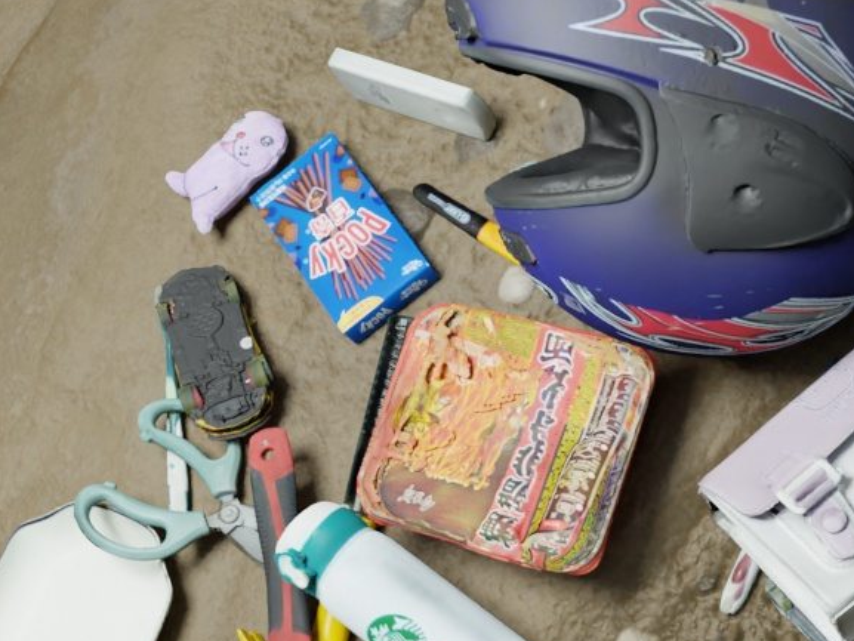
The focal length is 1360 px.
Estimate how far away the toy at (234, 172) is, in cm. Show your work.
Edges: (180, 196), (280, 119)
Actual span ≈ 10.3 cm
Span in pixels = sqrt((280 - 180)^2 + (196 - 119)^2) = 126 px
Distance = focal length * actual span / span in pixels = 1360 * 10.3 / 126 = 111.2 cm
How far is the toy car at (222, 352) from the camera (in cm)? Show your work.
Edges: (189, 268), (242, 437)
Actual span ≈ 13.7 cm
Span in pixels = sqrt((242 - 189)^2 + (437 - 268)^2) = 177 px
Distance = focal length * actual span / span in pixels = 1360 * 13.7 / 177 = 105.3 cm
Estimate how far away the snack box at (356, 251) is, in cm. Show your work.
Edges: (289, 164), (397, 311)
Actual span ≈ 14.1 cm
Span in pixels = sqrt((397 - 289)^2 + (311 - 164)^2) = 182 px
Distance = focal length * actual span / span in pixels = 1360 * 14.1 / 182 = 105.4 cm
